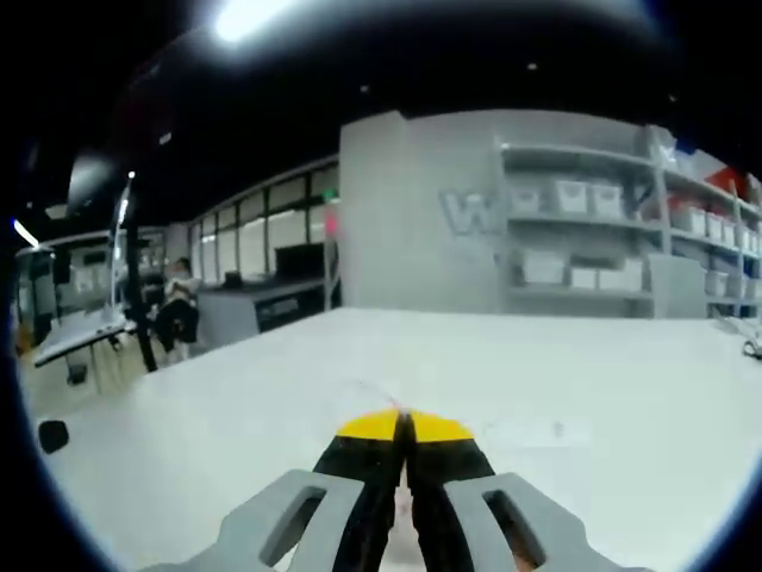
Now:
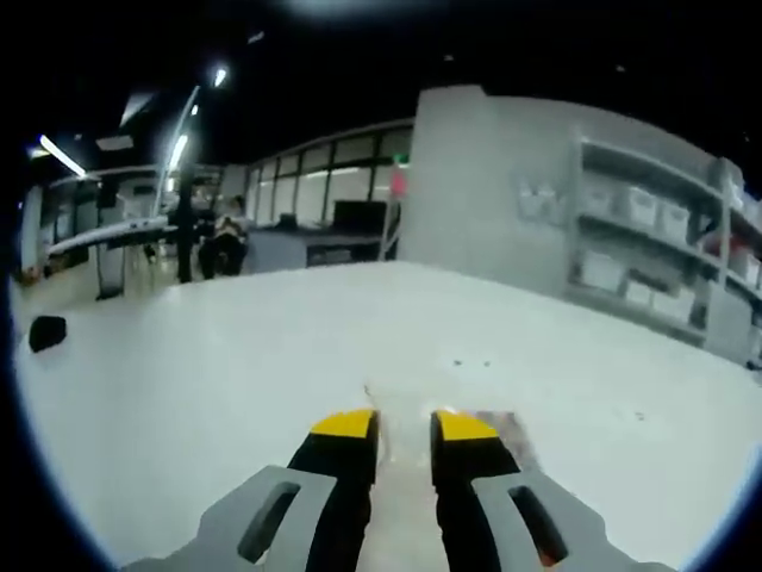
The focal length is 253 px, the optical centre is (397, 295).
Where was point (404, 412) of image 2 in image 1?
hidden
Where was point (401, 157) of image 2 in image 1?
[332, 193]
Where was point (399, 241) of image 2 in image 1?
[342, 282]
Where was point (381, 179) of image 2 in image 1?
[316, 219]
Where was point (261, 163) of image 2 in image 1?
[200, 219]
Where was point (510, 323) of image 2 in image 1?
[436, 357]
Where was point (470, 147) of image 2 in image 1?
[396, 174]
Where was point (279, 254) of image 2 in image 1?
[230, 315]
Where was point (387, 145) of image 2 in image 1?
[317, 184]
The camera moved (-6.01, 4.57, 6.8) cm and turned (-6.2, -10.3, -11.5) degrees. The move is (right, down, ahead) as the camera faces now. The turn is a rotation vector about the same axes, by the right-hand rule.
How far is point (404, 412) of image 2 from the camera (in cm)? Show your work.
In image 1: hidden, so can't triangulate
Estimated depth ≈ 18.9 cm
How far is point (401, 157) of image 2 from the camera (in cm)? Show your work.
In image 1: (332, 193)
Lens distortion: too large to triangulate
Estimated depth ≈ 318.4 cm
